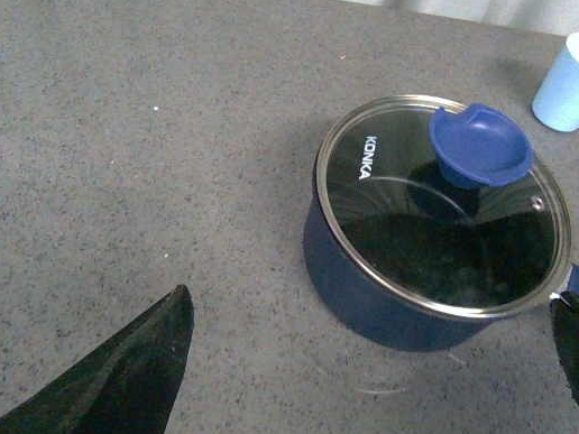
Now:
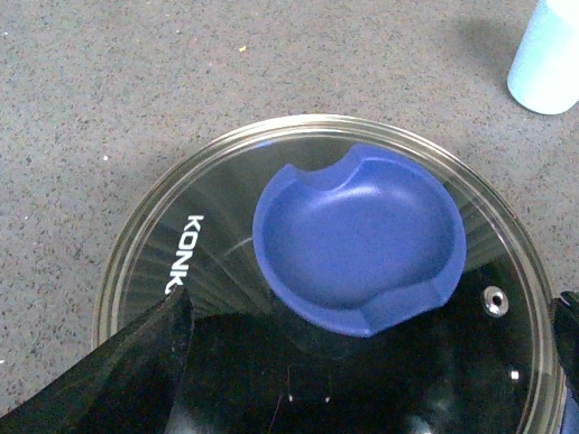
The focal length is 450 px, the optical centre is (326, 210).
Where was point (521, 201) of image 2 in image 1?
hidden
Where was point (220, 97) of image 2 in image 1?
[328, 88]
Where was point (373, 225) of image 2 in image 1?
[482, 144]
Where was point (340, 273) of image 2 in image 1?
[469, 160]
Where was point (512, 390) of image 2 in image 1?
[545, 250]
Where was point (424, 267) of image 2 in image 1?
[510, 164]
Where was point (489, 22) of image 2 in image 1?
[520, 63]
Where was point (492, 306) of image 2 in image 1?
[536, 205]
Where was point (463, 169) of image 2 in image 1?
hidden
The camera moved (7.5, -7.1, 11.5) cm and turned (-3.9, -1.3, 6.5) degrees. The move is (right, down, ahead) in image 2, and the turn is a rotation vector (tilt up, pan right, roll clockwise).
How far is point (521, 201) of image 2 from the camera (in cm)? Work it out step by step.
Same point in image 1: hidden, so can't triangulate
Depth: about 31.1 cm
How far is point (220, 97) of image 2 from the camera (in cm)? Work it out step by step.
Same point in image 1: (328, 88)
Lens distortion: small
Corrected for the turn = (328, 88) rotated by (3.9, 1.3, -6.5) degrees = (322, 54)
Disparity in x = 322 - 220 = 102 px
Pixels from centre = 322 - 326 = -4 px
Depth = (focal length * move right - pixels from centre * move ahead) / disparity = (450 * 7.5 - (-4) * 11.5) / 102 = (3375 - (-46)) / 102 = 3421 / 102 = 33.5 cm
